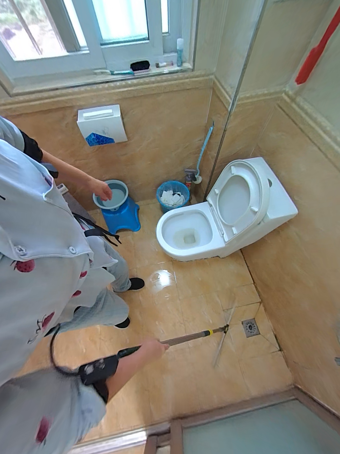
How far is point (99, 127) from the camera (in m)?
0.731
